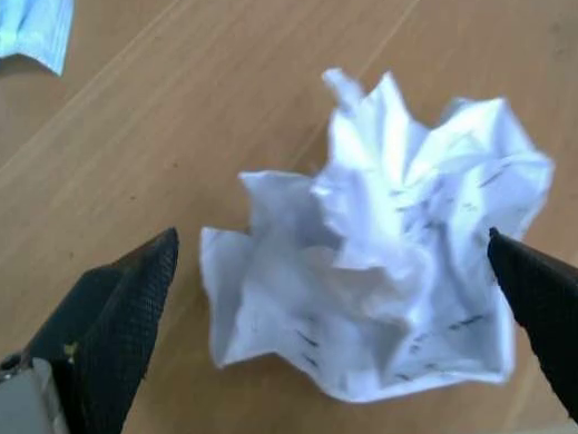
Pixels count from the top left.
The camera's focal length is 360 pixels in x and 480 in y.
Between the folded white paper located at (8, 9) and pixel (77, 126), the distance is eight centimetres.
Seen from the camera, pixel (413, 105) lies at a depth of twenty-two centimetres.
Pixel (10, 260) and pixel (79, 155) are six centimetres apart.
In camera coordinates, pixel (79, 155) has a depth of twenty-three centimetres.
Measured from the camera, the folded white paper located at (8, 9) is twenty-four centimetres away.
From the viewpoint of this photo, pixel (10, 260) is twenty centimetres away.
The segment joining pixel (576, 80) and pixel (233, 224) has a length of twenty-two centimetres.
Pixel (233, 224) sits twenty centimetres from the camera.
